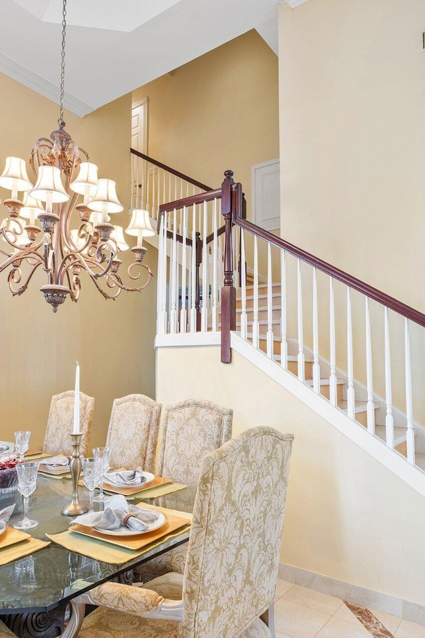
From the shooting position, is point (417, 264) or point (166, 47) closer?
point (417, 264)

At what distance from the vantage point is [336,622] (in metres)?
2.17

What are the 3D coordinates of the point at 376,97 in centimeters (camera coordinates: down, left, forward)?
(-181, -133, 353)

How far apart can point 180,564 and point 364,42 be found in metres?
4.04

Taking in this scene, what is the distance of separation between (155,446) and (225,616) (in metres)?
1.43

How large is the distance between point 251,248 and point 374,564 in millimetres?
4404

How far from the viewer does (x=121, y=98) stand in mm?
5449

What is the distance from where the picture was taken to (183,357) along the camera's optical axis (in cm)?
326

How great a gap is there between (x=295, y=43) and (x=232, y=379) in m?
3.16

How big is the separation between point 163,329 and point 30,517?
6.38ft

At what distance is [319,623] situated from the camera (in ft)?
7.09

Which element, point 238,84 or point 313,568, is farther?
point 238,84

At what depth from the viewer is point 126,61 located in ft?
14.1

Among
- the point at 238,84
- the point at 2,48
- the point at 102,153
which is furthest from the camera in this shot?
the point at 238,84

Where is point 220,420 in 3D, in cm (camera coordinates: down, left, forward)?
(53, -4, 225)

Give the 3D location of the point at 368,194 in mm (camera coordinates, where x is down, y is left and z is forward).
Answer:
(-1009, -1267, 3512)

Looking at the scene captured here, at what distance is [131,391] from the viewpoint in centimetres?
546

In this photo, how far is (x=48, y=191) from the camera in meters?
2.09

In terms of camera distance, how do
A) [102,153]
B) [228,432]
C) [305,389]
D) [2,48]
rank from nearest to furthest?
1. [228,432]
2. [305,389]
3. [2,48]
4. [102,153]

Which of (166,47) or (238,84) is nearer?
(166,47)

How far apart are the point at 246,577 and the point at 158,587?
0.44 metres

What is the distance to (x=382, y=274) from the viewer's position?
3.38 metres

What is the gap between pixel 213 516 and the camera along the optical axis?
110cm
